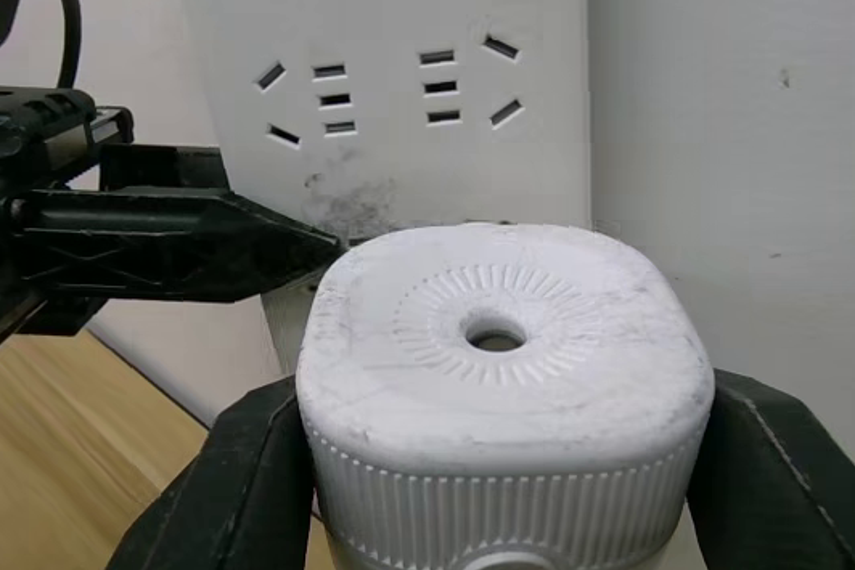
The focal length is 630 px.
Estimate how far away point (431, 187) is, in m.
0.137
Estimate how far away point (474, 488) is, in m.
0.070
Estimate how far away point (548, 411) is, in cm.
7.3
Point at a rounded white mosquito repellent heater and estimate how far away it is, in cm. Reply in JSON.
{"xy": [507, 386], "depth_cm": 7.7}
